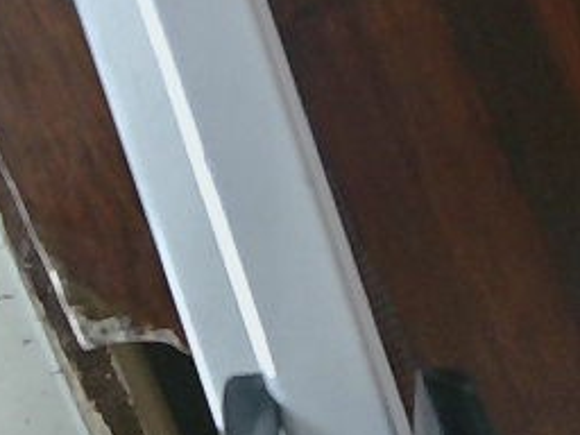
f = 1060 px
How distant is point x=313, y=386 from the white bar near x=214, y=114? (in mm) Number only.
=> 40
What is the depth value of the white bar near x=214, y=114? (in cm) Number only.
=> 14.8
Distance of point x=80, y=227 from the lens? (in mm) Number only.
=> 188
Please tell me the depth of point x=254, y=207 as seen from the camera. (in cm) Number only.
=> 14.8
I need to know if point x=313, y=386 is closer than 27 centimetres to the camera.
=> yep
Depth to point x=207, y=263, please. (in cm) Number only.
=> 16.3
